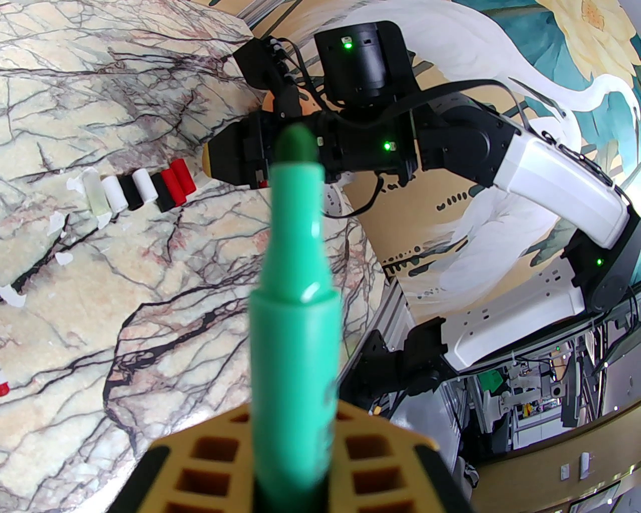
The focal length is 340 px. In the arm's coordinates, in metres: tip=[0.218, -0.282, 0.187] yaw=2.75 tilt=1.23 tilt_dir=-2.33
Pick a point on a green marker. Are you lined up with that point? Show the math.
Green marker: at (295, 280)
Going straight down, the gripper lands at: (98, 406)
Gap right in the picture ≈ -0.042 m (measured in the arm's xy plane; from this camera angle, the point appears right of the landing spot)
Gap up in the picture ≈ 0.008 m
Picture right, in the arm's axes = (cos(yaw), sin(yaw)) = (cos(2.75), sin(2.75)) = (-0.924, 0.382)
Picture up, in the arm's axes = (-sin(yaw), cos(yaw)) = (-0.382, -0.924)
Move = gap right × picture right + gap up × picture up = -0.042 × (-0.924, 0.382) + 0.008 × (-0.382, -0.924) = (0.036, -0.023) m
Goal = tip + move = (0.218, -0.282) + (0.036, -0.023) = (0.254, -0.305) m
Distance to move = √(0.036² + (-0.023)²) = 0.043 m
Lined up (within 0.02 m)? 0.043 ≥ 0.02, so no
